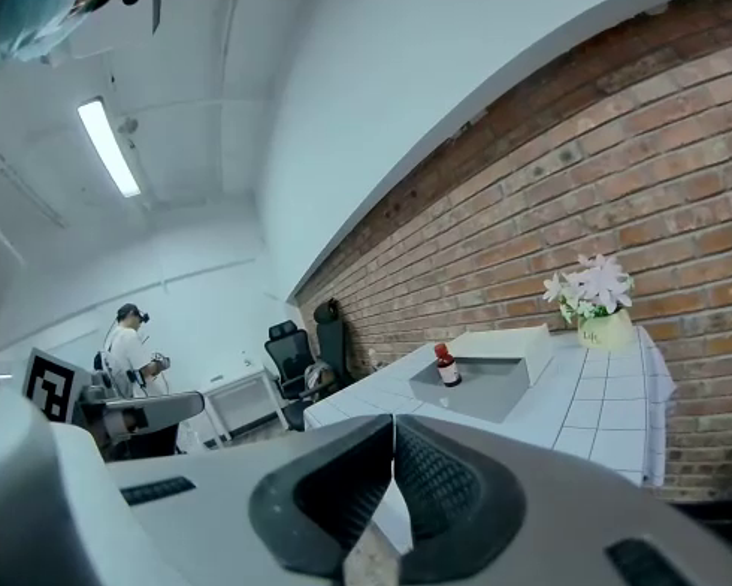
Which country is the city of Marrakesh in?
Marrakesh is in Morocco.
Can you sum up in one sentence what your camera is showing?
My gripper is in front of a white-tiled table holding a small reddish-brown bottle in a grey tray and a pot of flowers, next to a brick wall.
Pick the farther one: point [332, 268] or point [209, 338].
Of the pair point [332, 268] and point [209, 338], the one farther out is point [209, 338].
distance camera the bottle seen at [445, 364]
Report lengths in m. Roughly is fine.
The bottle seen at [445, 364] has a depth from the camera of 0.5 m.
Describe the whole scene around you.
A table with a white grid-patterned cover stands against a brick wall, with a small bottle in a shallow grey tray and a pale yellow pot of pink and white flowers on it. In the background there are dark office chairs, a white desk and a person in a white shirt wearing a headset. A long ceiling light shines overhead, and my gripper fills the bottom of the view.
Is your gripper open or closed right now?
Closed, or very nearly so.
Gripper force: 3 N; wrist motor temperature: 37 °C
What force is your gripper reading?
My gripper force reads 3 N.
